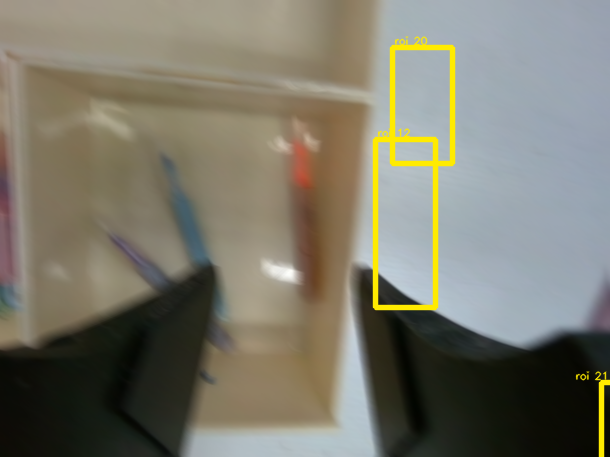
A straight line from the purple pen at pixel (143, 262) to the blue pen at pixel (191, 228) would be 3.6 cm long.
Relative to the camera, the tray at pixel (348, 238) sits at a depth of 18.4 cm.
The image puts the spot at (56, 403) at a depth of 5.6 cm.
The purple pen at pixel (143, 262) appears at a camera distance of 23.0 cm.
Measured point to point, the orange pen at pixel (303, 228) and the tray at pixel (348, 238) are 5.7 cm apart.
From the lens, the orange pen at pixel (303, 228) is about 23.6 cm away.
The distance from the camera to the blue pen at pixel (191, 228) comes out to 22.9 cm.
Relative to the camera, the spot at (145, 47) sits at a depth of 21.3 cm.
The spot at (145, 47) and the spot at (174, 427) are 20.1 cm apart.
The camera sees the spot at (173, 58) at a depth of 21.6 cm.
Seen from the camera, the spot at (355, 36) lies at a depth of 19.3 cm.
